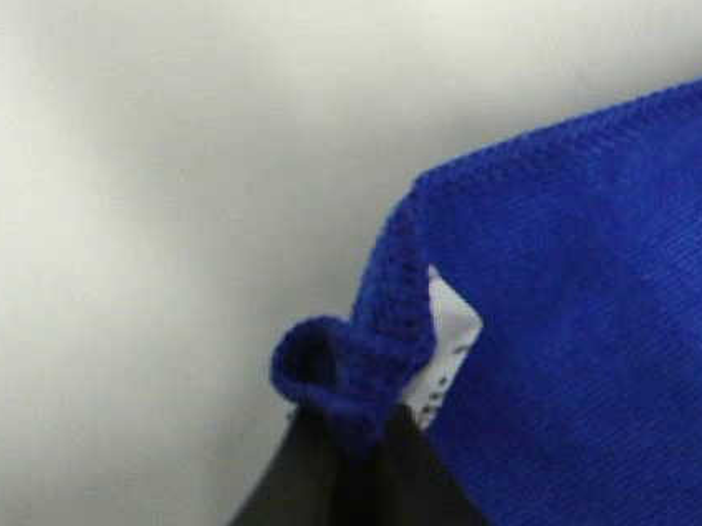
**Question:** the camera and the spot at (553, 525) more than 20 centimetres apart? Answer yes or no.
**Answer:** No

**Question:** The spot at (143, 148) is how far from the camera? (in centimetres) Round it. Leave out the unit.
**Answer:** 16

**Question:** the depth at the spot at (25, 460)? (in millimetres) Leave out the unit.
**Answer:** 157

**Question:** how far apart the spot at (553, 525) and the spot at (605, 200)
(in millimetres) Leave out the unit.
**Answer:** 63

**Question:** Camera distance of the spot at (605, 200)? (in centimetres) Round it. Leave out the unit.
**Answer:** 16

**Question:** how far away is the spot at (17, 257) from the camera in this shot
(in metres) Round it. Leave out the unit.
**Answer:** 0.16

